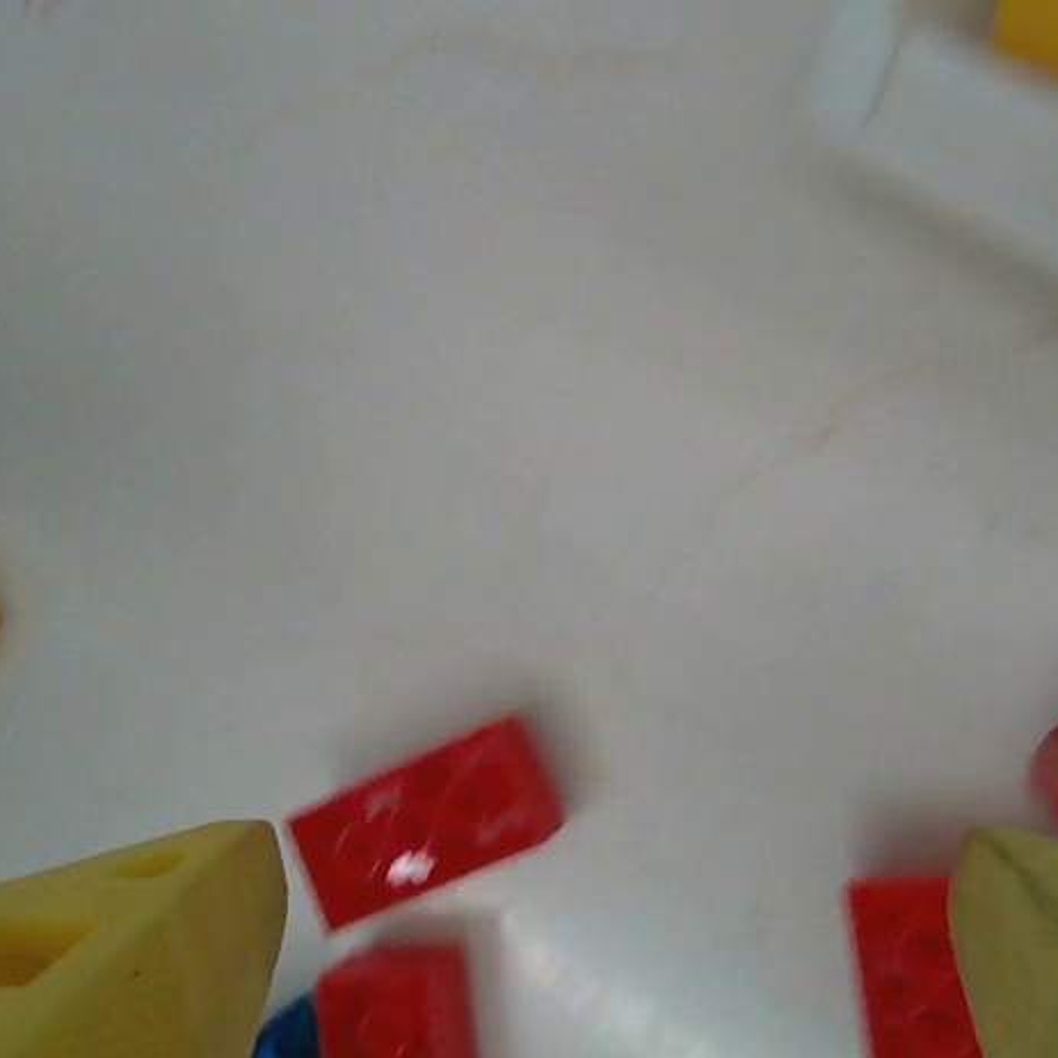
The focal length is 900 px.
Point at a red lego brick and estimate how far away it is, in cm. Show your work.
Location: (465, 805)
Endpoints: (306, 873), (544, 772)
Span in pixels = √((544 − 306)² + (873 − 772)²) = 259 px
Real span ≈ 6.6 cm
Distance = focal length × real span / span in pixels = 900 × 6.6 / 259 = 22.9 cm
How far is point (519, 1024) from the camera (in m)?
0.234
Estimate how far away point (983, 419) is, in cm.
21.0
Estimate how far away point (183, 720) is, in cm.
26.5
